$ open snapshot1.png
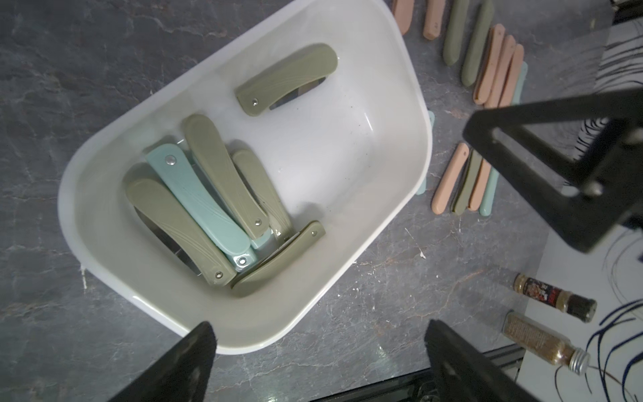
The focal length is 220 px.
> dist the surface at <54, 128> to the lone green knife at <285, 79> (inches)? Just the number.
6.3
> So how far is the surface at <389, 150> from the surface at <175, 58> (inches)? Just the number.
8.0
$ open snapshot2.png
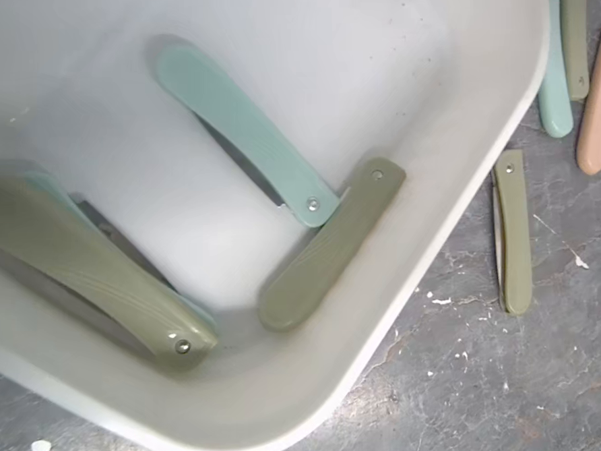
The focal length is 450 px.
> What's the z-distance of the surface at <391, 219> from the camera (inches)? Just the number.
8.8
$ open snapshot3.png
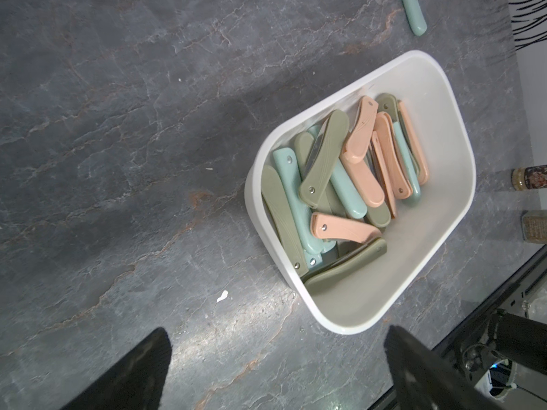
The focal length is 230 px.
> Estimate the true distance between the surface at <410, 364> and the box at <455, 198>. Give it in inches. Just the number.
9.4
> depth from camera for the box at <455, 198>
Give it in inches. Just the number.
9.8
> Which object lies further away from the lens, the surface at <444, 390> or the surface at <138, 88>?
surface at <138, 88>
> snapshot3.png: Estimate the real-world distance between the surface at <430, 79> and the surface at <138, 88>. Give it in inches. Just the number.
11.0
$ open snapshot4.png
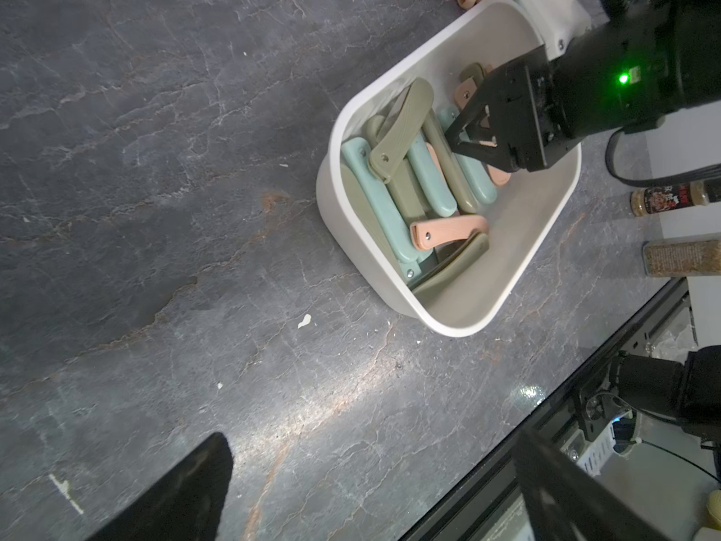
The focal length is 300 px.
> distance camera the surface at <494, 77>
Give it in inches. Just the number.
8.0
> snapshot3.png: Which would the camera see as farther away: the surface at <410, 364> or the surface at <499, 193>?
surface at <499, 193>
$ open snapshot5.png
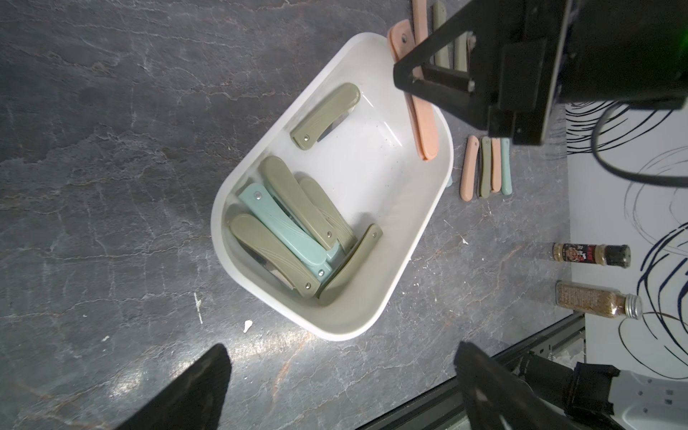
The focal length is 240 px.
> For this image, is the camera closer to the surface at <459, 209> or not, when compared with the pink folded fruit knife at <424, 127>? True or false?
false
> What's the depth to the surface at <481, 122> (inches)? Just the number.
5.5
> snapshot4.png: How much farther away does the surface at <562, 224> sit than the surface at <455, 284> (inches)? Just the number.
4.6
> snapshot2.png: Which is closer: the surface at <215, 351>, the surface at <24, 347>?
surface at <24, 347>
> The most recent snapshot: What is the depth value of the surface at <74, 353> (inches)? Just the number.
6.5
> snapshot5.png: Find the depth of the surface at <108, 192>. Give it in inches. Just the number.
6.9
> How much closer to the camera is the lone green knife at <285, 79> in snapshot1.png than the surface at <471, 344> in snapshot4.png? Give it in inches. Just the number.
3.8
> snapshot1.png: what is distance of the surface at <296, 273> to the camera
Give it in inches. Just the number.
7.9
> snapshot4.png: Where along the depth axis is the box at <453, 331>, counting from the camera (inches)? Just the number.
7.7
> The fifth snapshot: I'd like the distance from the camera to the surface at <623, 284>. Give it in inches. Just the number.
20.8
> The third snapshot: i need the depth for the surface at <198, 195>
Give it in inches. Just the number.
7.7
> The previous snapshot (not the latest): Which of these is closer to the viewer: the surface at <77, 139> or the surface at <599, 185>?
surface at <77, 139>
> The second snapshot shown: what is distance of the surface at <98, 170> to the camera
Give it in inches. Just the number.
8.0
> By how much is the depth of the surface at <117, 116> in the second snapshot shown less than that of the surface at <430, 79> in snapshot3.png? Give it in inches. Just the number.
1.4
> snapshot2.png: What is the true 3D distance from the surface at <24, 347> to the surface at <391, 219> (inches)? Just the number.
6.0
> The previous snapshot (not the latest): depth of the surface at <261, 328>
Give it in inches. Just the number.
8.1
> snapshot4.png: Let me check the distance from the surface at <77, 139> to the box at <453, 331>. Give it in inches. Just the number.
9.4
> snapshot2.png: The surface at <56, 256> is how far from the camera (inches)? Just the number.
7.1
